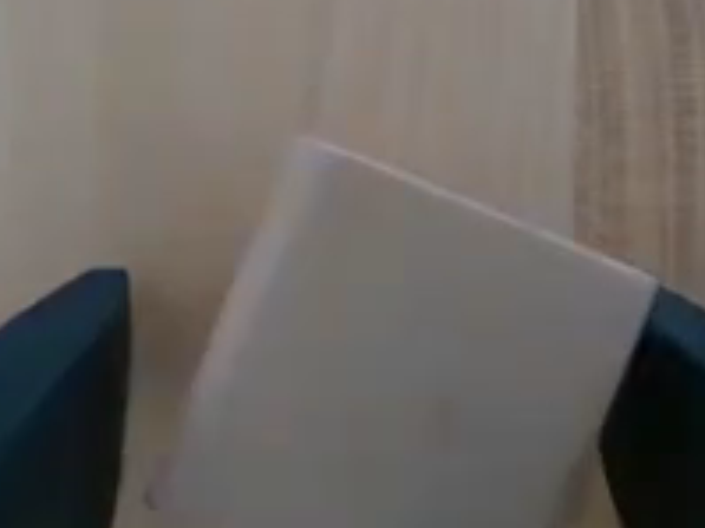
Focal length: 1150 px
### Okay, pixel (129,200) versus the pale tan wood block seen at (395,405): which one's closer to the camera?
The pale tan wood block seen at (395,405)

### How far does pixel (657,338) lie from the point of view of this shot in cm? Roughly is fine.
About 10 centimetres

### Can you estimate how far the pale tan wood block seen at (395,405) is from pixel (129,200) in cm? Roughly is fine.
About 4 centimetres

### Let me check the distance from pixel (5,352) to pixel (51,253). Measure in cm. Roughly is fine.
About 4 centimetres

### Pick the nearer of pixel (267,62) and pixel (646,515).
Pixel (646,515)

